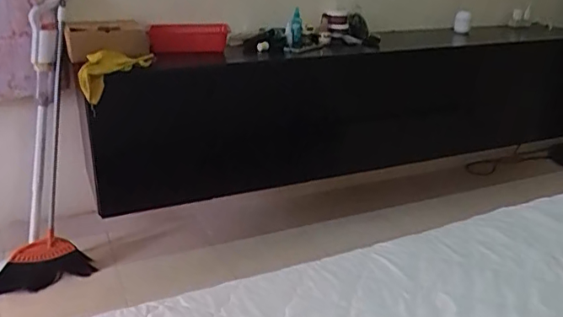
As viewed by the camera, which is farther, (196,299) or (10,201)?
(10,201)

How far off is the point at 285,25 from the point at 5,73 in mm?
957

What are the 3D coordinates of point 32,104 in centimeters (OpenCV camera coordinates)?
(-86.1, -18.8, 183.2)

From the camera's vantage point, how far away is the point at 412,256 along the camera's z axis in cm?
111.7

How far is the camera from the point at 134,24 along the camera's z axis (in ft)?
5.455

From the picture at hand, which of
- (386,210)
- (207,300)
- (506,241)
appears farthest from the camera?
(386,210)

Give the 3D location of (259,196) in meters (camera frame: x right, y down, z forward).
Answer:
(-0.103, 0.177, 2.440)

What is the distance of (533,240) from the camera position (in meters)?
1.281

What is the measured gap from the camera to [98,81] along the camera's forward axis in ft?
5.011

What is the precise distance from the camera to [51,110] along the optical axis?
73.77 inches

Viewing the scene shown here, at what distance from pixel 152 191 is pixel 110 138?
0.234 meters

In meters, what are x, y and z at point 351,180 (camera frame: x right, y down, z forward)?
(0.315, 0.100, 2.370)

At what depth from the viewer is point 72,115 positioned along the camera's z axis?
1913mm

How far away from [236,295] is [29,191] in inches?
50.62

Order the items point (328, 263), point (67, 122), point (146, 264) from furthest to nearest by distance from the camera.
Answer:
1. point (146, 264)
2. point (67, 122)
3. point (328, 263)

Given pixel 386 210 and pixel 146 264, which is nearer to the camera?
pixel 146 264

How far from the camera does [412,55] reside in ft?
7.865

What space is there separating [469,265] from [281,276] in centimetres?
39.7

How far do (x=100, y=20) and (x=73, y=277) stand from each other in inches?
37.78

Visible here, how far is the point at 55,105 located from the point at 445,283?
145.4 centimetres

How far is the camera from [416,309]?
38.79 inches

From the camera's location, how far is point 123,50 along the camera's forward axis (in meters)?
1.650
